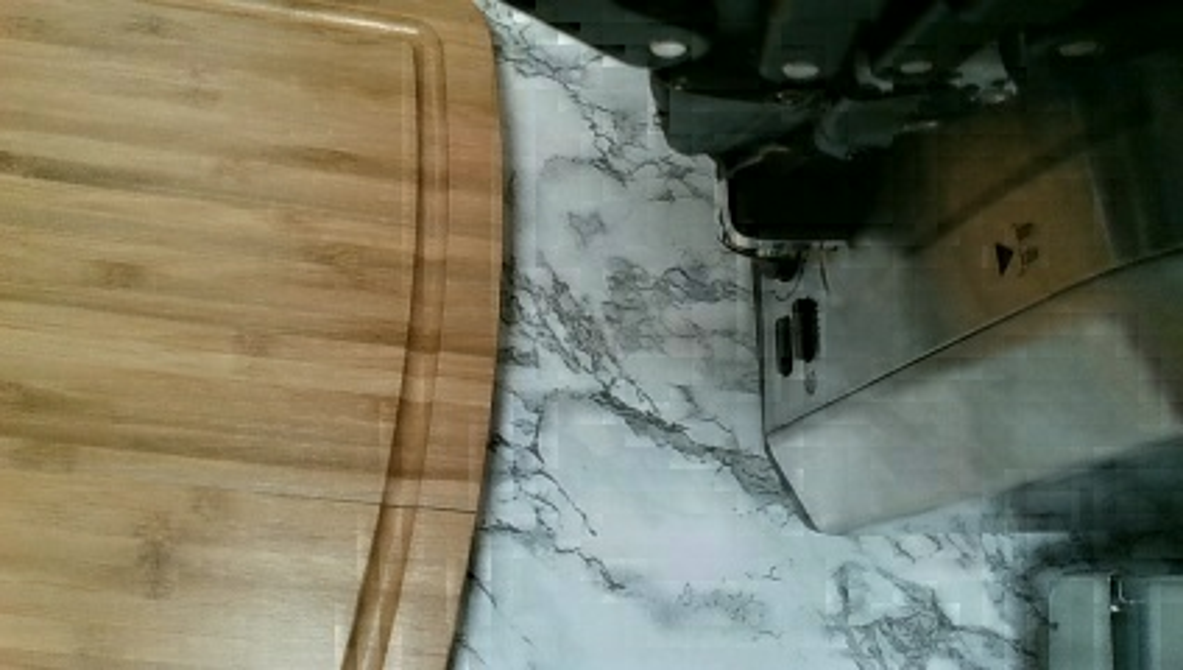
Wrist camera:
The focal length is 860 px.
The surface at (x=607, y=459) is 0.0 cm above the counter.
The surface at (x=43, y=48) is 2.0 cm above the counter.
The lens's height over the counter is 26.3 cm.
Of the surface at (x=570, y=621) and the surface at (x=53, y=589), the surface at (x=53, y=589) is higher.
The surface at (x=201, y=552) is 2.0 cm above the counter.
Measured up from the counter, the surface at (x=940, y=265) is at 12.3 cm.
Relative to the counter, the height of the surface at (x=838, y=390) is 7.5 cm.
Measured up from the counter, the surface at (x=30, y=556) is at 2.0 cm.
